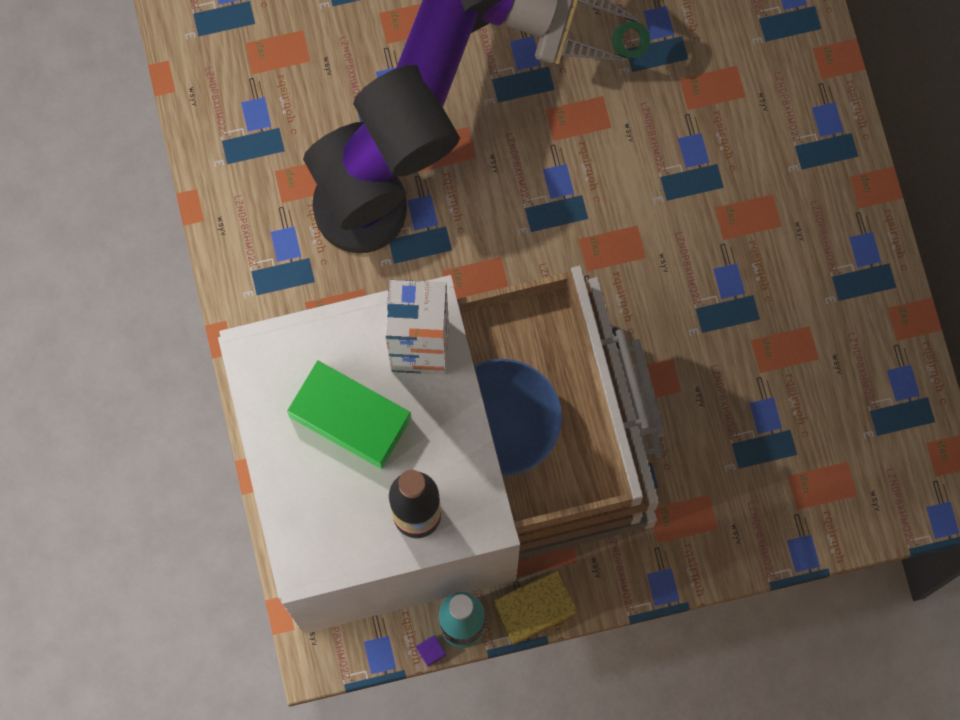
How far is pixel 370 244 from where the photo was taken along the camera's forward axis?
10.717ft

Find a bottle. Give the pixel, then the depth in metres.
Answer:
[462, 619], 2.973 metres

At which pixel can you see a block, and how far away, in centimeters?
(430, 651), 315.0 centimeters

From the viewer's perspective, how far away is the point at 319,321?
2.926m

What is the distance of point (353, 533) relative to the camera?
2865 mm

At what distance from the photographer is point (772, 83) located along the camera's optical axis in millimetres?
3355

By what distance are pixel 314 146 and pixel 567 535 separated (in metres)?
0.625

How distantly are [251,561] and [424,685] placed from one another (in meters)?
0.358

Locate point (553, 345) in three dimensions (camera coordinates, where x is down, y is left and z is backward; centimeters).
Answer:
(-1.9, -9.5, -299.9)

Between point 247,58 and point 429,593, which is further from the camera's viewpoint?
point 247,58

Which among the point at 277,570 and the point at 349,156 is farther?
the point at 349,156

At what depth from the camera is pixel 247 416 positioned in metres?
2.899

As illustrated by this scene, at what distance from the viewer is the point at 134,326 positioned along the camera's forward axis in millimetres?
3986

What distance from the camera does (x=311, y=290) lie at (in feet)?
10.782

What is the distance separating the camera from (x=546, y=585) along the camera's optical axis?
315.1 cm

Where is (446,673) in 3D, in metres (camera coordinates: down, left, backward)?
(0.522, 0.056, -3.852)

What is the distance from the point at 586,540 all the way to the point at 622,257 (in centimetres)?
41.8

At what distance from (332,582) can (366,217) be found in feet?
1.850
